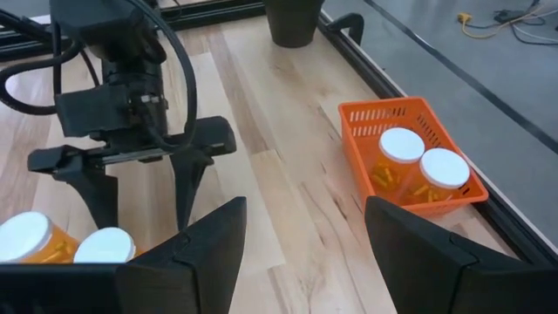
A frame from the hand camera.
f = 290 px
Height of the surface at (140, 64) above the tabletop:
5 inches
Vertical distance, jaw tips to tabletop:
8 inches
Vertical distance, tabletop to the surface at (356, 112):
2 inches
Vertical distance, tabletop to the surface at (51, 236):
2 inches
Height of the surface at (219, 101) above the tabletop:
0 inches
